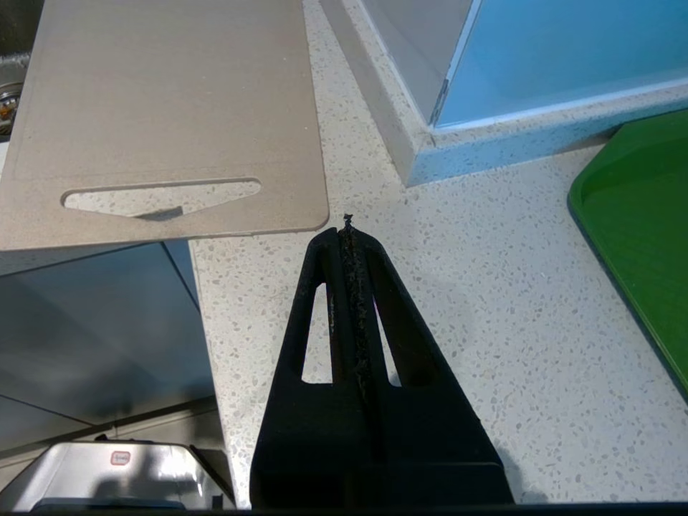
What's the distance to the spot at pixel (319,126) from the camera position?
About 15.2 inches.
Say how far the spot at pixel (267,352) is from the spot at pixel (258,358).
About 0.3 inches.
Could you figure out which of the spot at pixel (204,442) and the spot at pixel (267,352) is farther away?
The spot at pixel (204,442).
